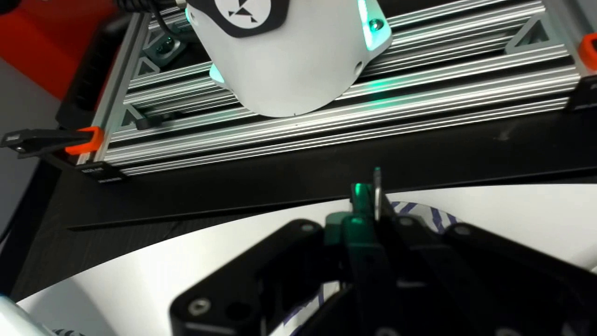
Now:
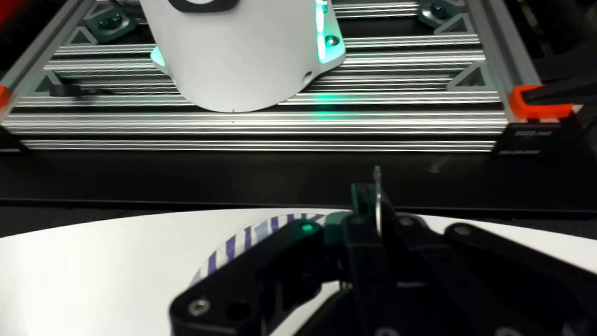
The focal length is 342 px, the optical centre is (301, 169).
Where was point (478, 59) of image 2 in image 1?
[537, 11]
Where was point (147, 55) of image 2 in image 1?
[206, 73]
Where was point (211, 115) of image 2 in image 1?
[274, 122]
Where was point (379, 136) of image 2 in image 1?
[439, 114]
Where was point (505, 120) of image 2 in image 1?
[577, 75]
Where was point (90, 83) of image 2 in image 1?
[163, 108]
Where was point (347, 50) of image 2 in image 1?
[393, 31]
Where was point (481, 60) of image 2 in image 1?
[540, 12]
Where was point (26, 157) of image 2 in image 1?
[127, 183]
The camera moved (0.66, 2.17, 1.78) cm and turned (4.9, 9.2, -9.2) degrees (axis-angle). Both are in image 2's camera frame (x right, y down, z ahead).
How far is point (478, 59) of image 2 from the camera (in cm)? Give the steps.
In image 1: (537, 11)
Lens distortion: small
Without the rotation = (537, 11) rotated by (-4.9, -9.2, 9.2) degrees = (475, 88)
Shift in y = 88 - 59 = 29 px
Pixels from centre = 88 - 169 = -81 px
Depth = (focal length · move down - pixels from centre · move ahead) / shift = (342 · 2.17 - (-81) · 1.78) / 29 = (742.14 - (-144.18)) / 29 = 886.32 / 29 = 30.6 cm
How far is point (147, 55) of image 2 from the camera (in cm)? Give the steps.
In image 1: (206, 73)
Lens distortion: small
Without the rotation = (206, 73) rotated by (-4.9, -9.2, 9.2) degrees = (162, 81)
Shift in y = 81 - 55 = 26 px
Pixels from centre = 81 - 169 = -88 px
Depth = (focal length · move down - pixels from centre · move ahead) / shift = (342 · 2.17 - (-88) · 1.78) / 26 = (742.14 - (-156.64)) / 26 = 898.78 / 26 = 34.6 cm
